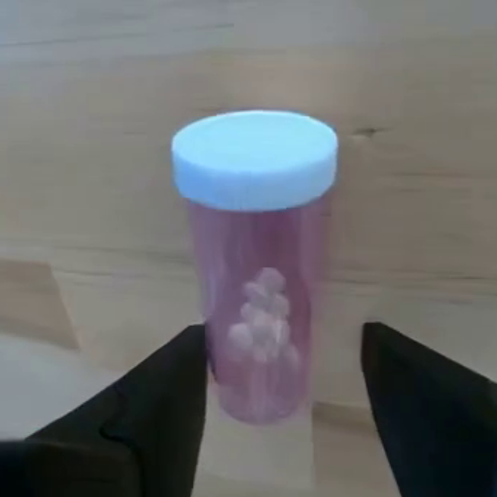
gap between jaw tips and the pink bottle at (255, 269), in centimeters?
2.9 cm
